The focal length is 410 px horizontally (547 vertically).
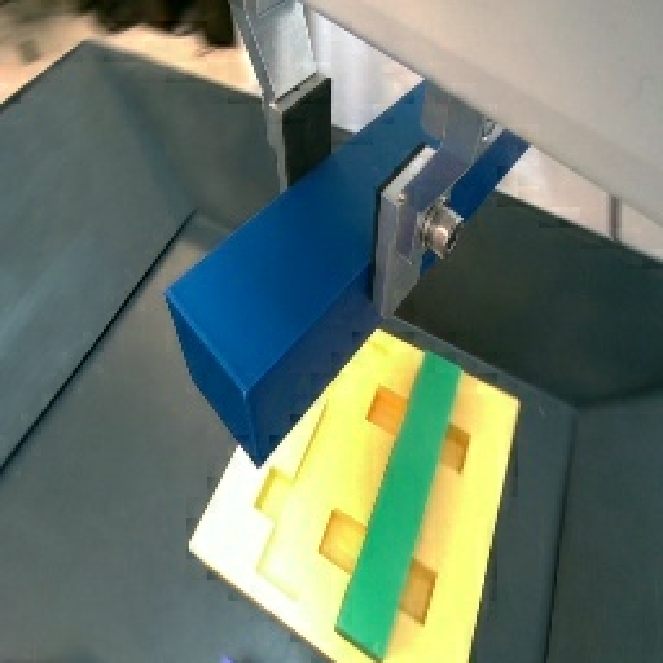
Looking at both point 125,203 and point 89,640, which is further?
point 125,203

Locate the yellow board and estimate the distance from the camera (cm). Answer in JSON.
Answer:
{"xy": [270, 508], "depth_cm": 36.9}

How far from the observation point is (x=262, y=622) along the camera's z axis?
0.364 meters

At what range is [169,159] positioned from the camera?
557 mm

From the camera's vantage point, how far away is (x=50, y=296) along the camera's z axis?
1.528 ft

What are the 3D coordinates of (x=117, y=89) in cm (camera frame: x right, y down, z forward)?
(-27.4, -24.1, 53.1)

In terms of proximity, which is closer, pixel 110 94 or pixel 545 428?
pixel 545 428

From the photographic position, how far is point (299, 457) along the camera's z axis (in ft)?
1.227

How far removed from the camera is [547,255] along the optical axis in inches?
14.95

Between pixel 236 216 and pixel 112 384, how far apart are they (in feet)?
0.741

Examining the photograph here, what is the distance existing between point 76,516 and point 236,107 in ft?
1.221

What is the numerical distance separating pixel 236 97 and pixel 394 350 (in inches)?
10.95

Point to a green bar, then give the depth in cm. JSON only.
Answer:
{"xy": [407, 493], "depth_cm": 33.1}

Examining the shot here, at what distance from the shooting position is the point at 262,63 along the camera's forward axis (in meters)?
0.131

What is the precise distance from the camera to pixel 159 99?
0.511 metres

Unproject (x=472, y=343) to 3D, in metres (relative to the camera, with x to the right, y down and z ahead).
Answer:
(0.174, 0.011, 0.471)

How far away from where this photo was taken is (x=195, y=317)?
0.387 feet

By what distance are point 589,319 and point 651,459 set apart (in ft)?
0.348

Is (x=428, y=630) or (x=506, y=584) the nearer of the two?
(x=428, y=630)
